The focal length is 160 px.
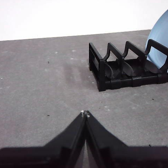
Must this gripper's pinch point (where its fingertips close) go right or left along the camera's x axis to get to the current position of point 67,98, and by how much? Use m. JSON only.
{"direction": "left", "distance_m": 0.036}

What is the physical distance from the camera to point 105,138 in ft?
0.279

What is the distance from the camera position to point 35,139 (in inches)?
10.13

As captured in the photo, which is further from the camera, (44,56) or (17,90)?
(44,56)

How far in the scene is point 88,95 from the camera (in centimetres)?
35.6

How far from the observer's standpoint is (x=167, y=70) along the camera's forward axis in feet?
1.245

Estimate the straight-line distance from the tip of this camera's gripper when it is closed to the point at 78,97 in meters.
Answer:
0.217

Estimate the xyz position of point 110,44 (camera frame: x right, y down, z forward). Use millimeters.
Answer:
(71, -106, 420)

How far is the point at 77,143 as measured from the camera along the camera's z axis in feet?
0.285

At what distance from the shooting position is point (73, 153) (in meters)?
0.076

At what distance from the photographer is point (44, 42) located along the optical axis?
679 millimetres

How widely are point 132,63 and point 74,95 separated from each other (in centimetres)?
21.1

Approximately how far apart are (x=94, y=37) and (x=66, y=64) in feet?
0.961

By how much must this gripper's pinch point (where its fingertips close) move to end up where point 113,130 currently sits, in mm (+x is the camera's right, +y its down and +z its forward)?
(49, 51, 138)

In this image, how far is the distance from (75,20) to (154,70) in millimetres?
476

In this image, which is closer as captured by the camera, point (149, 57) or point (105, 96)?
point (105, 96)

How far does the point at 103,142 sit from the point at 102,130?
0.014m

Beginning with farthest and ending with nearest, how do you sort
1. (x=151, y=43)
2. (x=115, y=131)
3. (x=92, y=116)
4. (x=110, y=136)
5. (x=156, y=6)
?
(x=156, y=6), (x=151, y=43), (x=115, y=131), (x=92, y=116), (x=110, y=136)

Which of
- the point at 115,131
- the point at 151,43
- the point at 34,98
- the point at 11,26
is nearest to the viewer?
the point at 115,131

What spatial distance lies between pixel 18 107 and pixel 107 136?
0.920ft

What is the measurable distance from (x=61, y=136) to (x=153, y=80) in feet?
1.144

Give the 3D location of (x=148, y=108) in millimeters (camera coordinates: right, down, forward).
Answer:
(129, 48, 316)

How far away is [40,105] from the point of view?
33.0 centimetres

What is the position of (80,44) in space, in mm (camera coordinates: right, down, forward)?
(-12, -159, 648)

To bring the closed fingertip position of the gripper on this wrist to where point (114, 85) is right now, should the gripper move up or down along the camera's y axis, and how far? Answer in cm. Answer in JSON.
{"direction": "up", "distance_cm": 2.4}

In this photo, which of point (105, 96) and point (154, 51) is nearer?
point (105, 96)

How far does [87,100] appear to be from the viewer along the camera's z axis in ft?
1.119
